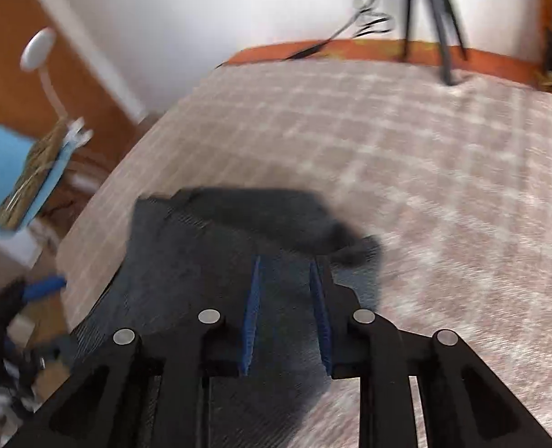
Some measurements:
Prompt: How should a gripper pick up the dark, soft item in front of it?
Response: Pinch a raised fold and lift gently

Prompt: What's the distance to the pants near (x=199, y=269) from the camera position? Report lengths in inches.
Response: 7.5 inches

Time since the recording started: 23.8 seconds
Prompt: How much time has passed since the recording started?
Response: 23.8 seconds have passed since the recording started.

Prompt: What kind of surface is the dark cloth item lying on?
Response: It is lying on a flat surface with a light, brownish woven-looking covering.

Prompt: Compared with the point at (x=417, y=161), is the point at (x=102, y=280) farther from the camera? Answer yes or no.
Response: Yes

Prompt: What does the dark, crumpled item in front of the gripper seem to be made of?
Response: Soft fabric

